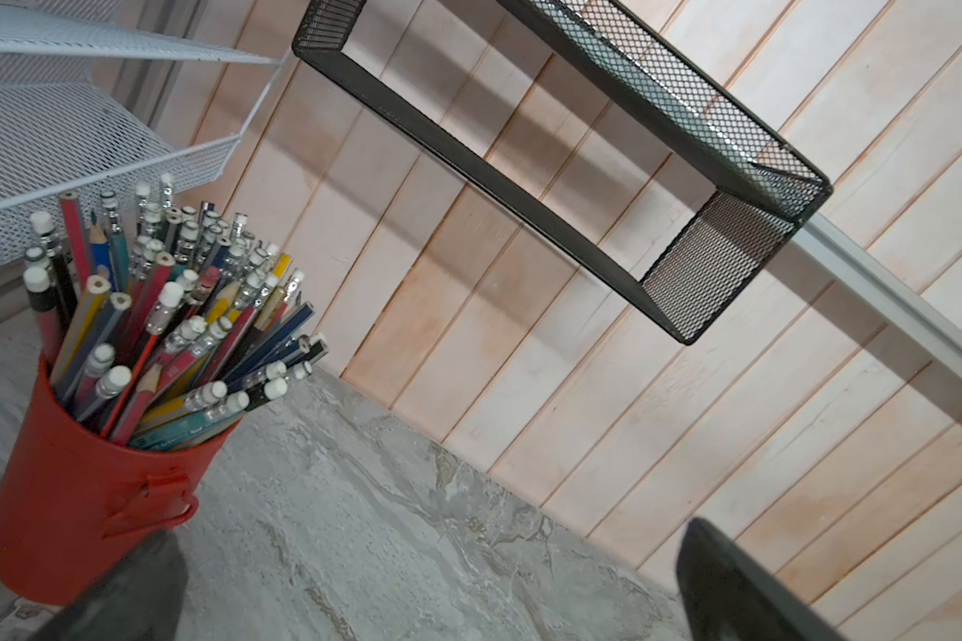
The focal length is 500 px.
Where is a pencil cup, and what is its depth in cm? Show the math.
Location: (84, 494)
Opposite edges: (6, 468), (163, 528)
Span in the image = sqrt((163 - 6)^2 + (528 - 468)^2) = 168 px
Physical span ≈ 7.4 cm
Distance = focal length * physical span / span in the image = 500 * 7.4 / 168 = 22.0 cm
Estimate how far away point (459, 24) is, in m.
0.431
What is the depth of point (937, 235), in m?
0.461
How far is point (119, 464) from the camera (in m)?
0.210
